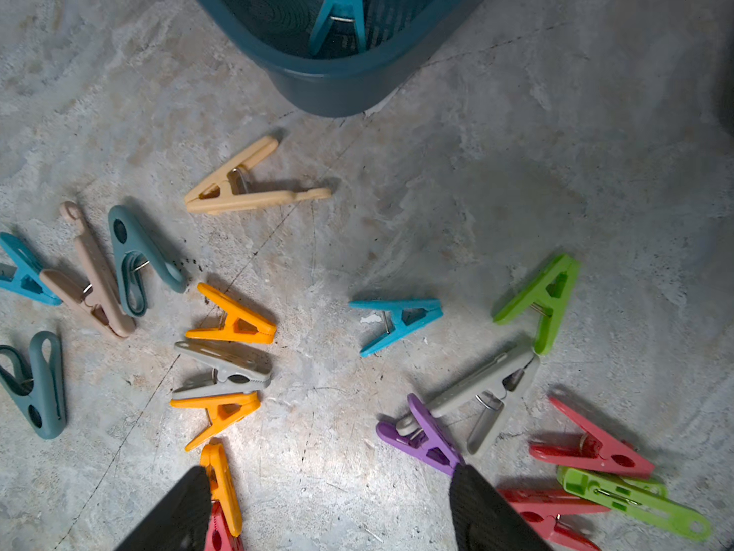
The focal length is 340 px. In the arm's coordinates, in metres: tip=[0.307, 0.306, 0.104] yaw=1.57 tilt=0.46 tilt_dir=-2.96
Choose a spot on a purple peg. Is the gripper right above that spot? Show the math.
Purple peg: at (419, 437)
Going straight down, the gripper lands at: (337, 386)
Gap right in the image ≈ 0.045 m
Gap up in the image ≈ -0.023 m
Image right, in the arm's axes = (cos(yaw), sin(yaw)) = (cos(1.57), sin(1.57)) = (0.001, 1.000)
Image up, in the arm's axes = (-sin(yaw), cos(yaw)) = (-1.000, 0.001)
Move = gap right × image right + gap up × image up = 0.045 × (0.001, 1.000) + (-0.023) × (-1.000, 0.001) = (0.023, 0.045) m
Target = tip + move = (0.307, 0.306) + (0.023, 0.045) = (0.330, 0.351) m
Length of the move = √(0.023² + 0.045²) = 0.051 m
Lined up (within 0.02 m)? 0.051 ≥ 0.02, so no
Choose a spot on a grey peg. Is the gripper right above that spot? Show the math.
Grey peg: at (224, 368)
Going straight down, the gripper lands at: (337, 386)
Gap right in the image ≈ -0.060 m
Gap up in the image ≈ 0.011 m
Image right, in the arm's axes = (cos(yaw), sin(yaw)) = (cos(1.57), sin(1.57)) = (0.001, 1.000)
Image up, in the arm's axes = (-sin(yaw), cos(yaw)) = (-1.000, 0.001)
Move = gap right × image right + gap up × image up = -0.060 × (0.001, 1.000) + 0.011 × (-1.000, 0.001) = (-0.011, -0.060) m
Target = tip + move = (0.307, 0.306) + (-0.011, -0.060) = (0.296, 0.246) m
Length of the move = √((-0.011)² + (-0.060)²) = 0.061 m
Lined up (within 0.02 m)? 0.061 ≥ 0.02, so no
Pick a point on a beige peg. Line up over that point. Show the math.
Beige peg: at (256, 200)
Going straight down, the gripper lands at: (337, 386)
Gap right in the image ≈ -0.042 m
Gap up in the image ≈ 0.094 m
Image right, in the arm's axes = (cos(yaw), sin(yaw)) = (cos(1.57), sin(1.57)) = (0.001, 1.000)
Image up, in the arm's axes = (-sin(yaw), cos(yaw)) = (-1.000, 0.001)
Move = gap right × image right + gap up × image up = -0.042 × (0.001, 1.000) + 0.094 × (-1.000, 0.001) = (-0.094, -0.042) m
Target = tip + move = (0.307, 0.306) + (-0.094, -0.042) = (0.213, 0.264) m
Length of the move = √((-0.094)² + (-0.042)²) = 0.103 m
Lined up to begin with (within 0.02 m)? 0.103 ≥ 0.02, so no
